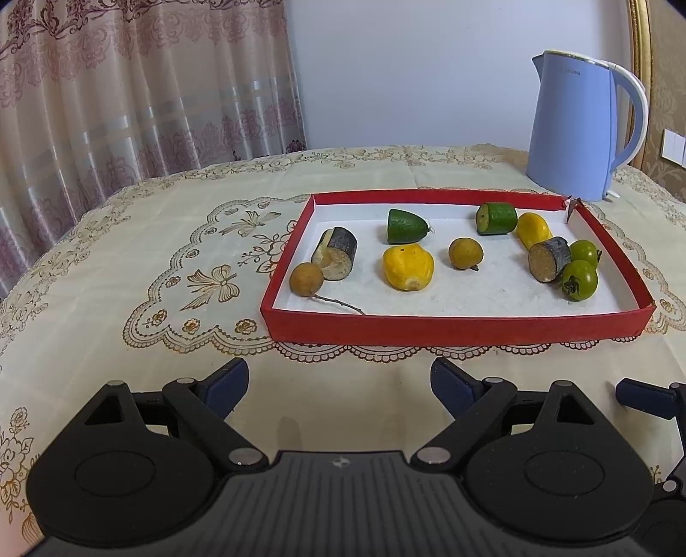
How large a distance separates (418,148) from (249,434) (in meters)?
0.598

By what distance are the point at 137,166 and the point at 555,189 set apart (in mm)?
1013

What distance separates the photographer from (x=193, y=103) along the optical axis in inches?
32.53

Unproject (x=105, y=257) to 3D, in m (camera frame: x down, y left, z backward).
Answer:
(-0.040, 0.341, -0.373)

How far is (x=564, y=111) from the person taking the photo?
335 mm

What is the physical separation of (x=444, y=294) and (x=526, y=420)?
17.8 centimetres

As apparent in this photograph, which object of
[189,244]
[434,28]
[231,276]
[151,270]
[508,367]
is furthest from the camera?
[434,28]

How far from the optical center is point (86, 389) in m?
0.198

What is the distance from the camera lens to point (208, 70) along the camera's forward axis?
822mm

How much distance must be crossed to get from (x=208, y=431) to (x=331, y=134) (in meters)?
1.359

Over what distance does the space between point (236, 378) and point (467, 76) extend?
1.222m

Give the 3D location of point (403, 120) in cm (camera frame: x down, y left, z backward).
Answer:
(-63.1, -24.1, -110.3)

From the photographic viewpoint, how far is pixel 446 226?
0.329 meters

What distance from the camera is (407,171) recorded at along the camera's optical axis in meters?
0.475

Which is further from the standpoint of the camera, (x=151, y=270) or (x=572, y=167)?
(x=572, y=167)

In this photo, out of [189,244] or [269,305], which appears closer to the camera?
[269,305]

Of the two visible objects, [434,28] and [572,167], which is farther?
[434,28]

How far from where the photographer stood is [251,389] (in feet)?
0.654

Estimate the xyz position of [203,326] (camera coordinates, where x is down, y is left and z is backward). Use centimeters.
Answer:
(3.4, 11.4, -24.9)

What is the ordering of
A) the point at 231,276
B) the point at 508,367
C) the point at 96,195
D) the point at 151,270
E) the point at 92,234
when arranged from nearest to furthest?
1. the point at 508,367
2. the point at 231,276
3. the point at 151,270
4. the point at 92,234
5. the point at 96,195

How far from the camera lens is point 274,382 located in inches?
8.01

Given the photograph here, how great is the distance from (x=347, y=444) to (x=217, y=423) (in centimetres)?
11.5

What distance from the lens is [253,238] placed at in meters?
0.353
